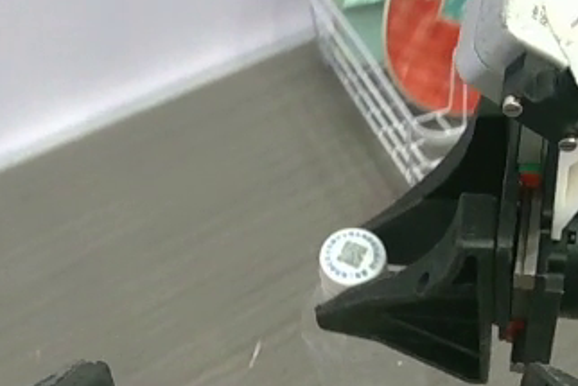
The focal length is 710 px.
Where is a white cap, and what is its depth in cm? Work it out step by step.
Position in the image: (352, 257)
Opposite edges: (320, 269), (382, 244)
Size in pixels = √((382 − 320)² + (269 − 244)²) = 67 px
Actual size ≈ 2.9 cm
Distance = focal length × actual size ÷ size in pixels = 710 × 2.9 ÷ 67 = 30.7 cm
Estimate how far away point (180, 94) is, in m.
0.75
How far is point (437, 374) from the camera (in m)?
0.54
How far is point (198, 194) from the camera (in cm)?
66.3
